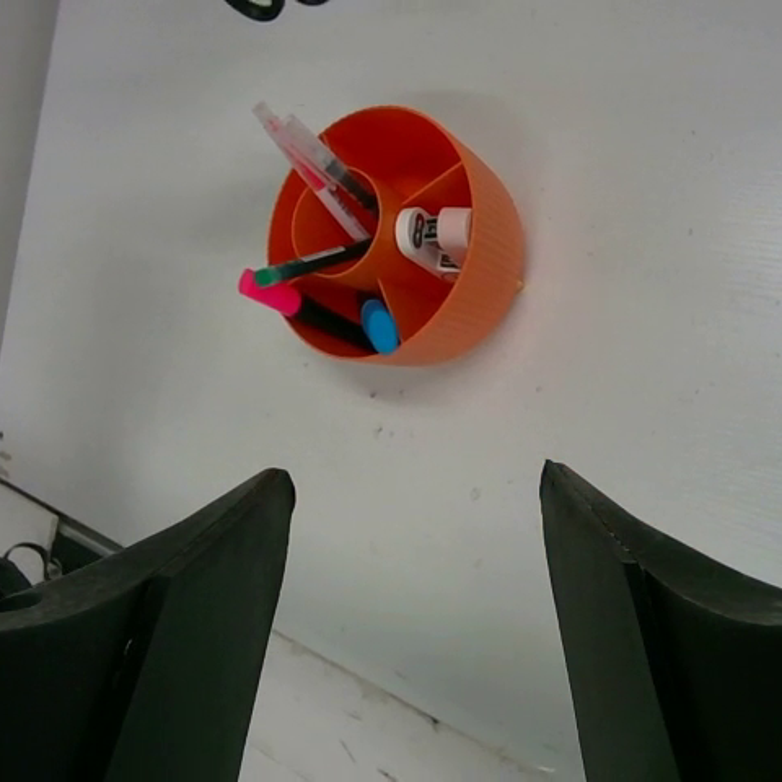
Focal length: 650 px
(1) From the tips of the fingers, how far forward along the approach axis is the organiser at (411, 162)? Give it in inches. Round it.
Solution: 12 inches
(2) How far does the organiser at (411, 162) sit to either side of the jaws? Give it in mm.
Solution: 11 millimeters to the left
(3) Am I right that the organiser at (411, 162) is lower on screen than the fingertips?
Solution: no
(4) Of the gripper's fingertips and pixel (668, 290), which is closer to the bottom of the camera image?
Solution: the gripper's fingertips
